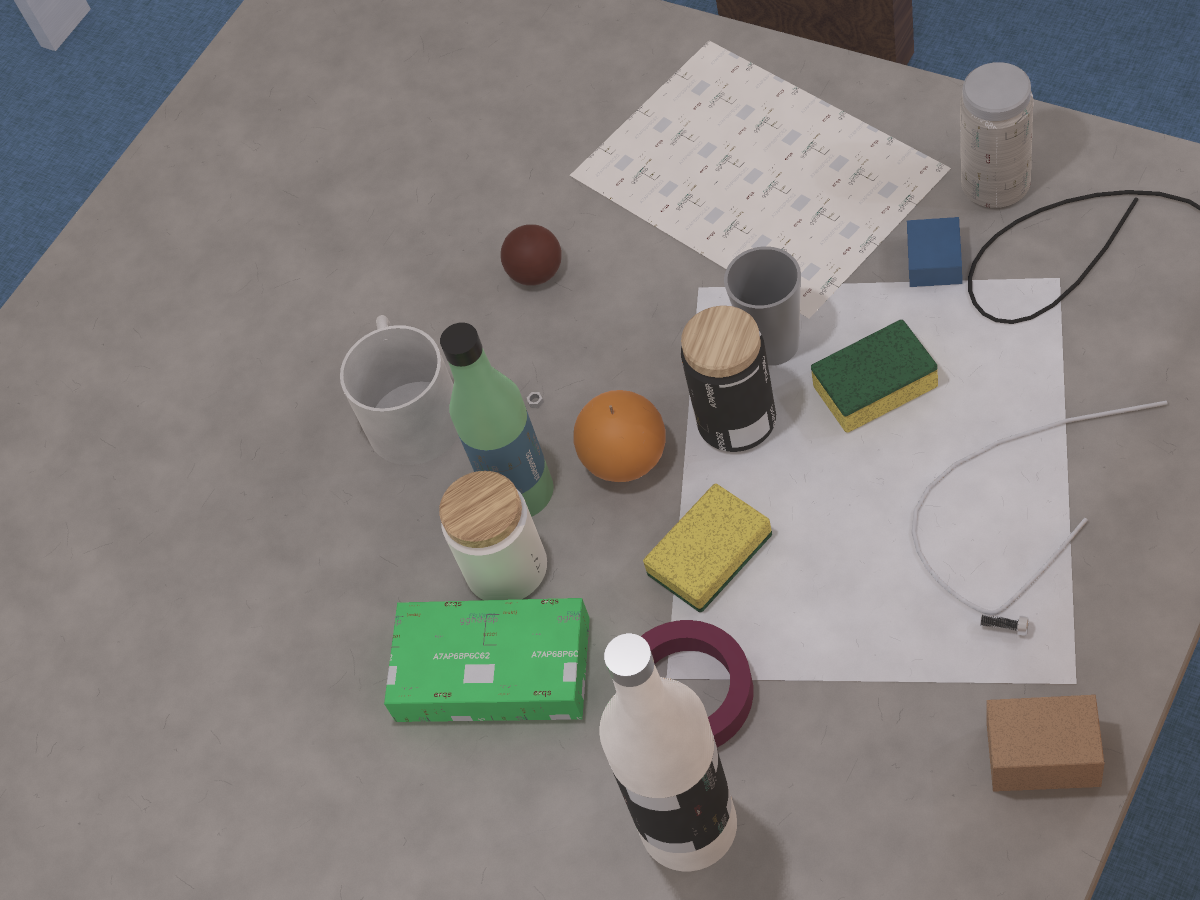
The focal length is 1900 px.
> Looking at this photo, what's the depth of the jar at pixel (728, 378)?
The camera is 1.5 m from the jar at pixel (728, 378).
> Estimate depth: the mug at pixel (397, 380).
Roughly 1.7 m from the viewpoint.
> For this image, is the camera closer to point (546, 692) or not, when compared with point (237, 394)?
Yes.
